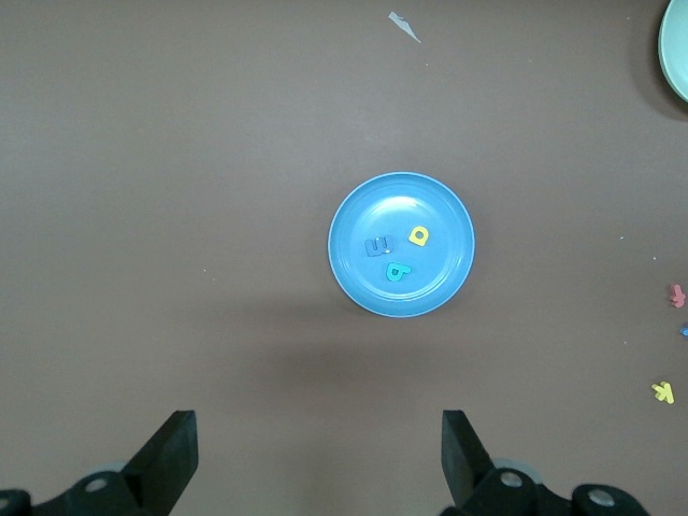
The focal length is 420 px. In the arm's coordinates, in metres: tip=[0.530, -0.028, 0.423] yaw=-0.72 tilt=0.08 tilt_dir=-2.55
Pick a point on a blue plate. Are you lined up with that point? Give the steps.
Blue plate: pixel (402, 239)
Spot straight below the gripper: (346, 258)
Gap right in the image ≈ 0.078 m
Gap up in the image ≈ 0.025 m
Image right, in the arm's axes = (cos(yaw), sin(yaw)) = (cos(-0.72), sin(-0.72)) = (0.752, -0.659)
Image up, in the arm's axes = (-sin(yaw), cos(yaw)) = (0.659, 0.752)
Move = gap right * image right + gap up * image up = 0.078 * (0.752, -0.659) + 0.025 * (0.659, 0.752) = (0.075, -0.033) m
Target = tip + move = (0.530, -0.028) + (0.075, -0.033) = (0.605, -0.061) m
Length of the move = sqrt(0.075^2 + (-0.033)^2) = 0.082 m
Lined up (within 0.02 m)? 0.082 >= 0.02, so no
